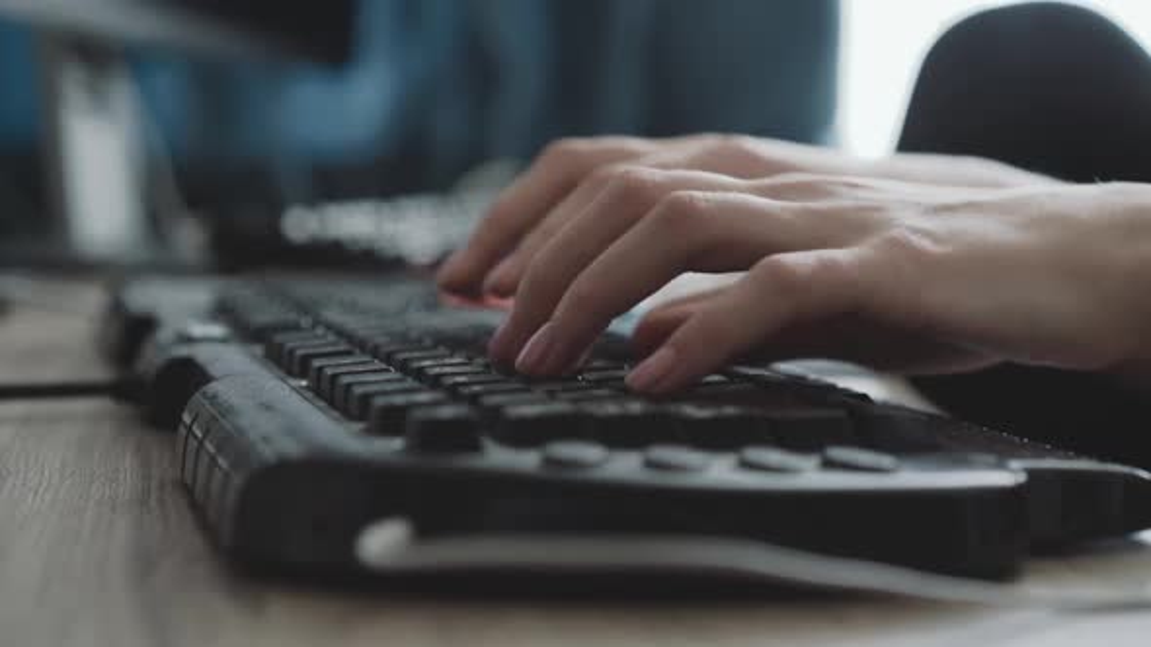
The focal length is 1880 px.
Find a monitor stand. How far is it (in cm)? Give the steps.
Location: (94, 152)
Edge pixels: (75, 38), (112, 264)
Size in pixels = √((112 − 75)² + (264 − 38)²) = 229 px
True size ≈ 17.0 cm
Depth = focal length × true size ÷ size in pixels = 1880 × 17.0 ÷ 229 = 139.6 cm
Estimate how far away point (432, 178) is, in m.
1.72
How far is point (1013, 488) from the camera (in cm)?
58.2
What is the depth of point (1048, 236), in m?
0.68
